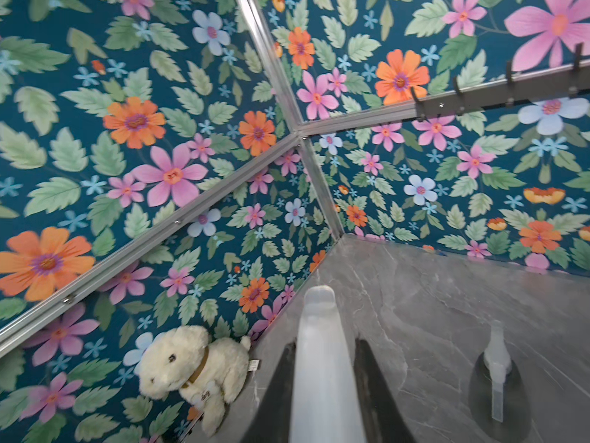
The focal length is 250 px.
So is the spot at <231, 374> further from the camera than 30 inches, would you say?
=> no
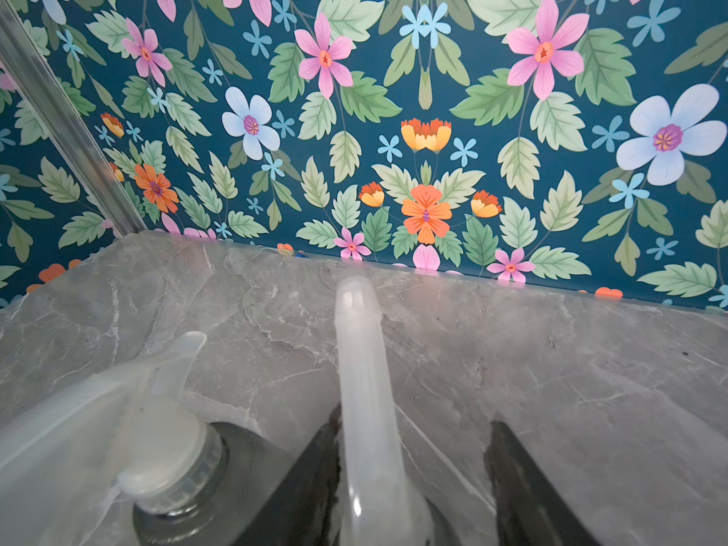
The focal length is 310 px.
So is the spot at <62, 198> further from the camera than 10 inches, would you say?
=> yes
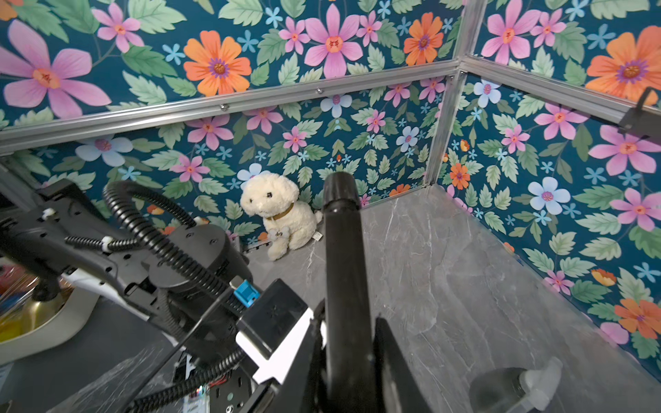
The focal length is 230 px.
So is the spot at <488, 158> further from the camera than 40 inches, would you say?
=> no
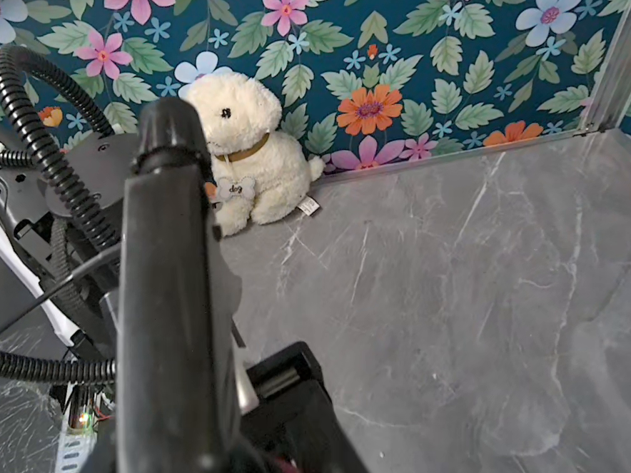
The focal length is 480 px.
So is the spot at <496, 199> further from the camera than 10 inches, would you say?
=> yes
